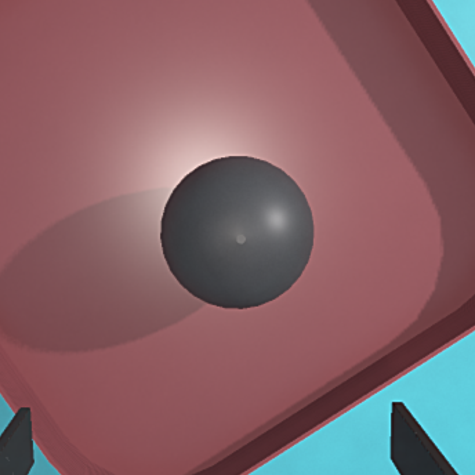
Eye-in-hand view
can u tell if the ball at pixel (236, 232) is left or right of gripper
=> Right
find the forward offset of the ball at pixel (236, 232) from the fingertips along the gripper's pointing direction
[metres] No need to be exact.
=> About 0.07m
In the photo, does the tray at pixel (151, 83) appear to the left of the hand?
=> Yes
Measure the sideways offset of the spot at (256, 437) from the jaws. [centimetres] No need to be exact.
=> Right 3cm
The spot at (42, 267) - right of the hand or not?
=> No
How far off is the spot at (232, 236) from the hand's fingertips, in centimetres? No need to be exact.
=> About 9cm
